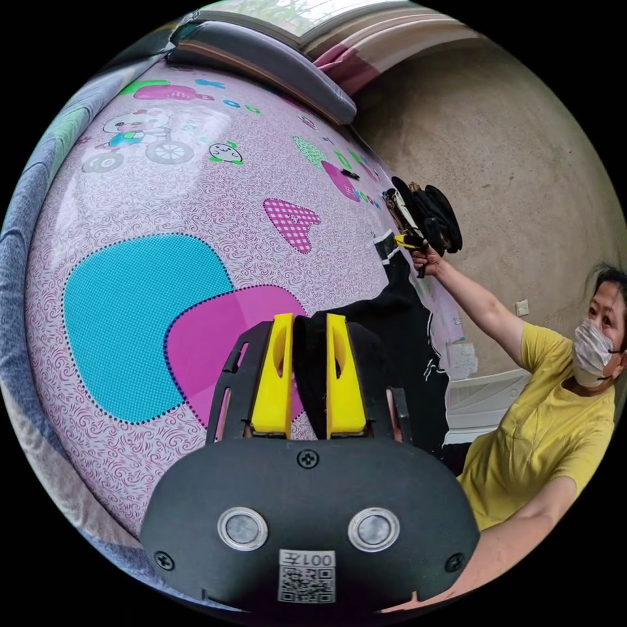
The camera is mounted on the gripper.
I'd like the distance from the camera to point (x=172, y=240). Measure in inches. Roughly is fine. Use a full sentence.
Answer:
Point (x=172, y=240) lies at roughly 5 inches from the camera.
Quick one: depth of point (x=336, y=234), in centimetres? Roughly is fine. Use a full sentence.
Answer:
The range from the camera to point (x=336, y=234) is 31 centimetres.
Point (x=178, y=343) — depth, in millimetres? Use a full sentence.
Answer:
Relative to the camera, point (x=178, y=343) sits at a depth of 113 millimetres.
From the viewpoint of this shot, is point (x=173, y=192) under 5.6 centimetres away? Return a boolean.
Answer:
false
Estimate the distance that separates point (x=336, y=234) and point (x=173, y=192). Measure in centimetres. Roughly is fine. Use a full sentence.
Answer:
Point (x=336, y=234) and point (x=173, y=192) sit about 26 centimetres from each other.
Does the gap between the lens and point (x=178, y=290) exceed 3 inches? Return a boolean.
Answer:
true
